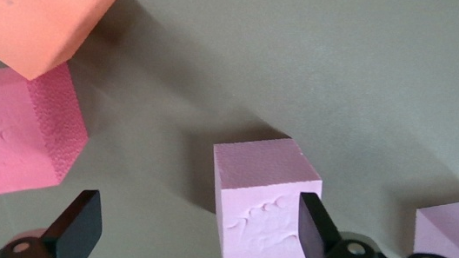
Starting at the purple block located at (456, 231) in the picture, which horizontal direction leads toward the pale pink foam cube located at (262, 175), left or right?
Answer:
left
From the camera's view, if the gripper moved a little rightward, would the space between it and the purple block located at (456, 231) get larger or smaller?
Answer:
smaller
